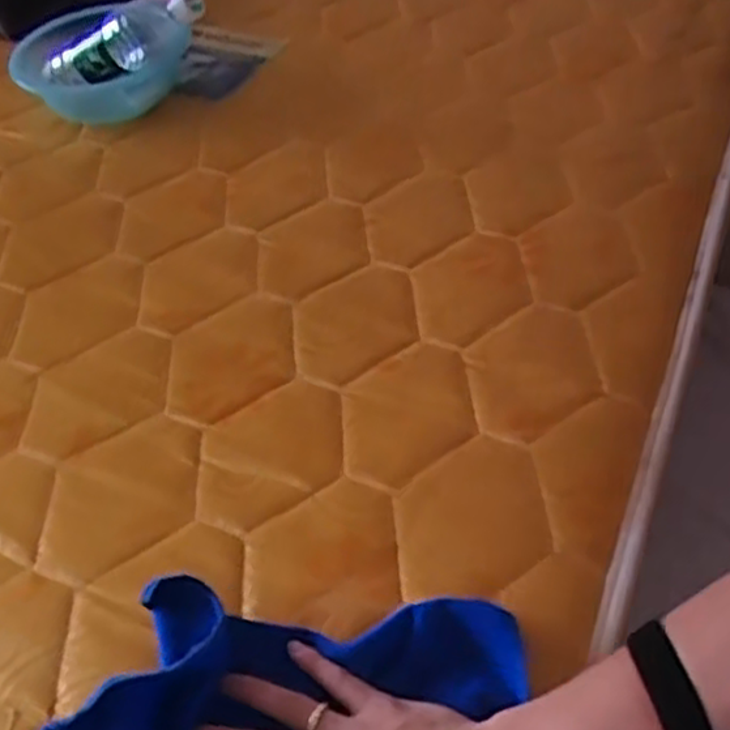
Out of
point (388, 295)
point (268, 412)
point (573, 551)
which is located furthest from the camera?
point (388, 295)

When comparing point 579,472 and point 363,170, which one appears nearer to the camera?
point 579,472

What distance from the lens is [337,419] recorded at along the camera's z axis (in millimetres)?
661

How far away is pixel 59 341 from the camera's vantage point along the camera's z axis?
76.1cm

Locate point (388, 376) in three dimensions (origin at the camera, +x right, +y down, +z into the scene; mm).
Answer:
(18, 9, 677)

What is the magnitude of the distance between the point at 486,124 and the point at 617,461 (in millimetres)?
520

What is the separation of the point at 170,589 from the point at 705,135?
2.397 feet

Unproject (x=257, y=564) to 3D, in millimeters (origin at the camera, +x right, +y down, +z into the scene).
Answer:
(-71, 132, 573)

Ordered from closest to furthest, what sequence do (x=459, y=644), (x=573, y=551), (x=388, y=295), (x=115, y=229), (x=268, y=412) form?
(x=459, y=644), (x=573, y=551), (x=268, y=412), (x=388, y=295), (x=115, y=229)

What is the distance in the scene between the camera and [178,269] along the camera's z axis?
2.588 ft

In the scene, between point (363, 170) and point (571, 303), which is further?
point (363, 170)

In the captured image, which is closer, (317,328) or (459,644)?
(459,644)

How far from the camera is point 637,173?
2.894 feet

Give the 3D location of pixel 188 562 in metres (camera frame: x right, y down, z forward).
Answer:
(-0.116, 0.129, 0.570)

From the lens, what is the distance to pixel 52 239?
83.8 cm

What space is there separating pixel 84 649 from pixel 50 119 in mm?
682

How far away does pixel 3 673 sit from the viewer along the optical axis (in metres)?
0.52

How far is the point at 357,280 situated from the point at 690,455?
0.95 metres

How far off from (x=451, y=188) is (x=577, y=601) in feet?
1.43

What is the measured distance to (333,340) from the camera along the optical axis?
729mm

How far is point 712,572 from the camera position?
125.3 cm

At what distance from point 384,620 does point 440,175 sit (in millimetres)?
487

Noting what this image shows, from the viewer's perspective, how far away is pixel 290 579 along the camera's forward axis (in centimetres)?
56.4
